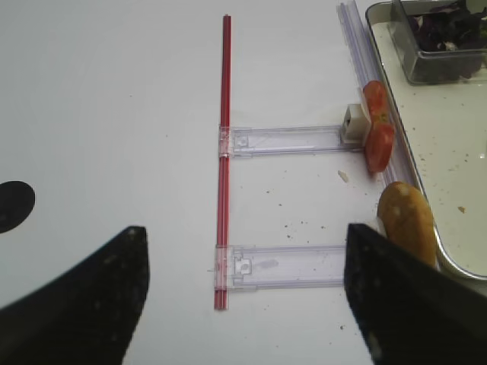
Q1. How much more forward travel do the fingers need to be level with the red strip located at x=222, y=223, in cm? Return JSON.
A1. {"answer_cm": 20.8}

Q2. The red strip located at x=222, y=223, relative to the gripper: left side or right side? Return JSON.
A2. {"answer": "left"}

